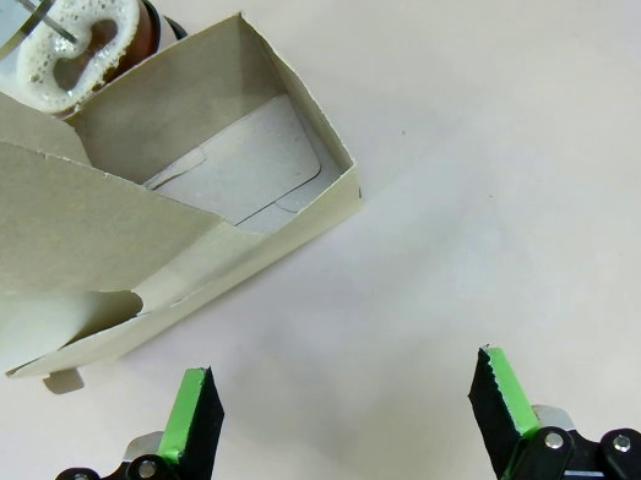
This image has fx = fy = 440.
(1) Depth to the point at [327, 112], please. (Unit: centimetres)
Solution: Depth: 24.6 cm.
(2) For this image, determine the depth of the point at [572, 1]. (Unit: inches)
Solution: Its depth is about 9.1 in.
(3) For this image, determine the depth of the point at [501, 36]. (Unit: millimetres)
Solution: Looks like 236 mm.
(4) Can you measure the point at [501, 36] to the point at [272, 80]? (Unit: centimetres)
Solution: Approximately 14.1 cm.
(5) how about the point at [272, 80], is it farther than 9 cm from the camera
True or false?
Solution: true
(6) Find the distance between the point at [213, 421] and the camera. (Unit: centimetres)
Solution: Its depth is about 12.8 cm.
